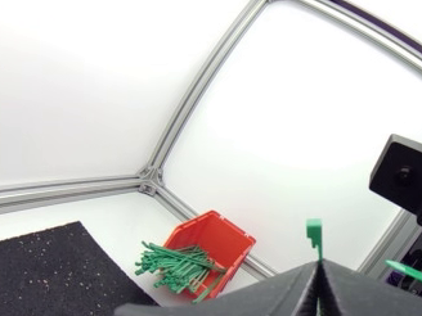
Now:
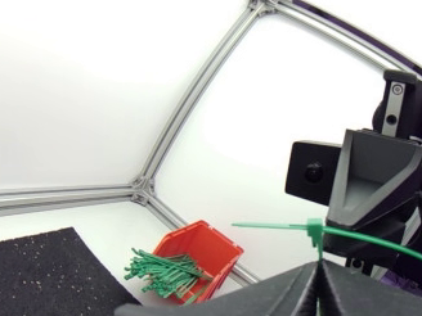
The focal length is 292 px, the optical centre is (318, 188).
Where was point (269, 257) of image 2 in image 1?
[282, 247]
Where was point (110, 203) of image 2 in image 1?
[117, 195]
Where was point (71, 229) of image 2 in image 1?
[78, 223]
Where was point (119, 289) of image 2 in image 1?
[129, 285]
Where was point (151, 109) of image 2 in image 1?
[158, 98]
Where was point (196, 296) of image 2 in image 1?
[209, 289]
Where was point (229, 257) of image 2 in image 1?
[242, 248]
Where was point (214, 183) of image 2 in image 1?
[224, 172]
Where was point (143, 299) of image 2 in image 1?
[155, 295]
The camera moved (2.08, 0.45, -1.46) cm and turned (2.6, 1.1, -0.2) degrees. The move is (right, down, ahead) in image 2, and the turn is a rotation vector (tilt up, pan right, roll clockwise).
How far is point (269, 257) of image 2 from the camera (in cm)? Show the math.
Match in image 1: (282, 247)
Lens distortion: small
Corrected for the turn = (282, 247) rotated by (-2.6, -1.1, 0.2) degrees = (276, 261)
Disparity in x = 276 - 269 = 7 px, too small to triangulate
Depth by eye: about 83.3 cm
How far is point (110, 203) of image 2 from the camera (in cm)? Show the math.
Match in image 1: (117, 195)
Lens distortion: too large to triangulate
Depth by eye: about 68.4 cm
